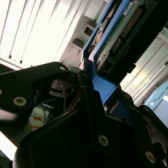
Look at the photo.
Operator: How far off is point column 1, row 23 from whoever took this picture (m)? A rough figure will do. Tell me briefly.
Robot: Maybe 0.44 meters.
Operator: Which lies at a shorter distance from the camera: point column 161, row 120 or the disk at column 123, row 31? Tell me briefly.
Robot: Going with the disk at column 123, row 31.
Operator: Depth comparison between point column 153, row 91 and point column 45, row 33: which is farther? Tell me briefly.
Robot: Point column 153, row 91, I'd say.
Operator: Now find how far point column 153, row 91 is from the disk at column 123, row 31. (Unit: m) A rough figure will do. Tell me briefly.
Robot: Looks like 0.51 meters.
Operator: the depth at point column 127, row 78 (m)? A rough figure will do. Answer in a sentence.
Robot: Its depth is about 0.53 meters.
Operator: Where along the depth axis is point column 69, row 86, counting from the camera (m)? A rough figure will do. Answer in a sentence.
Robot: It's 0.11 meters away.
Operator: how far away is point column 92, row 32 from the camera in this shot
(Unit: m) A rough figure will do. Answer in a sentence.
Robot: I'd estimate 0.42 meters.
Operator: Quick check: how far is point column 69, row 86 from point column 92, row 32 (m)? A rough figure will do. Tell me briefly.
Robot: About 0.35 meters apart.
